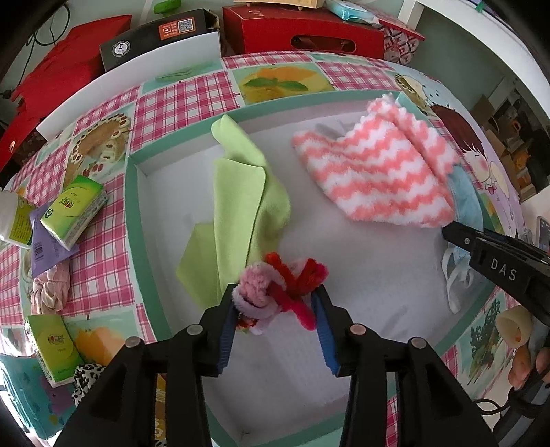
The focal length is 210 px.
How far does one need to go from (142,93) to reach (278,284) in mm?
288

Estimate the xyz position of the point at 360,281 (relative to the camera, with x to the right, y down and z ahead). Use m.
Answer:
(0.060, 0.031, 0.136)

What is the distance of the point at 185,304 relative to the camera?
0.415ft

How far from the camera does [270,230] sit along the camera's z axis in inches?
4.78

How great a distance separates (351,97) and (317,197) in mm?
119

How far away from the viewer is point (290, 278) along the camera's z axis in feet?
0.362

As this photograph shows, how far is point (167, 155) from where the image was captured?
148 millimetres

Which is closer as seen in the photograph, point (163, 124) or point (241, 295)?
point (241, 295)

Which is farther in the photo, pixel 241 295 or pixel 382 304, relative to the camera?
pixel 382 304

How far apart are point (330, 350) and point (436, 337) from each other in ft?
0.428

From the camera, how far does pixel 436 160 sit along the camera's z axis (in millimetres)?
111

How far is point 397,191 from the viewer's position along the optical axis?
12.6cm

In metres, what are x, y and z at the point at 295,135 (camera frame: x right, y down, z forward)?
(0.017, -0.080, 0.153)

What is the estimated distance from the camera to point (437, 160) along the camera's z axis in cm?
11.0

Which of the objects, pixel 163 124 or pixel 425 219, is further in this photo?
pixel 163 124

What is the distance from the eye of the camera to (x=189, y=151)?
0.511 feet

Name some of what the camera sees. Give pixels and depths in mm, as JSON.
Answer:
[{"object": "teal-rimmed box", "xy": [132, 206], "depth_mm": 123}, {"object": "pink striped towel", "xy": [375, 172], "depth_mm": 135}, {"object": "green cloth", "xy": [241, 199], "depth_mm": 124}]

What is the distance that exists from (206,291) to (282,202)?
72mm
